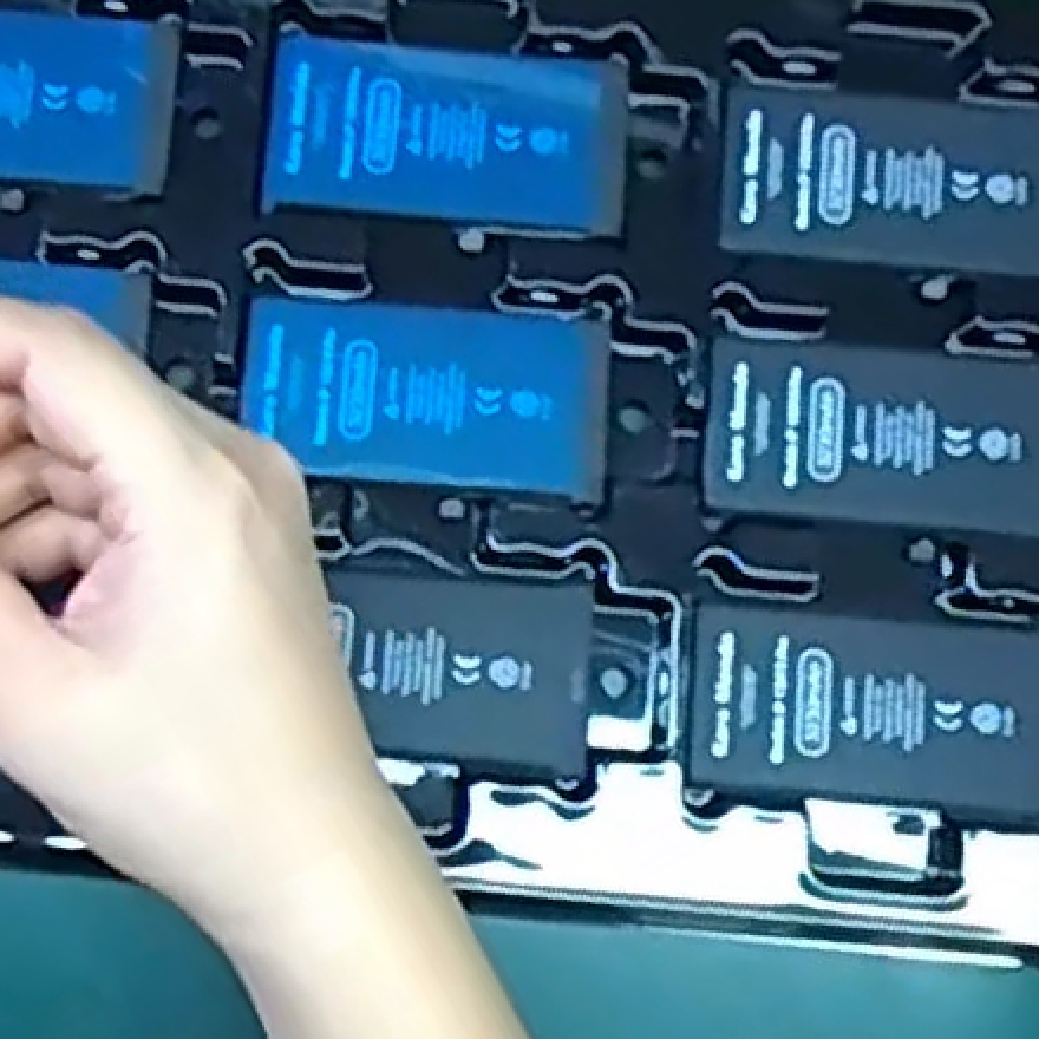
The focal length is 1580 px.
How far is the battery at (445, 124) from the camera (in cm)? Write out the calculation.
Edges: (269, 119), (625, 153)
Actual size ≈ 8.5 cm
Apparent size = √((625 - 269)² + (153 - 119)²) = 358 px
Depth = focal length · actual size / apparent size = 1580 · 8.5 / 358 = 37.5 cm
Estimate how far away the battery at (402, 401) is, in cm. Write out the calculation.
Edges: (242, 381), (606, 414)
Actual size ≈ 8.5 cm
Apparent size = √((606 - 242)² + (414 - 381)²) = 365 px
Depth = focal length · actual size / apparent size = 1580 · 8.5 / 365 = 36.8 cm
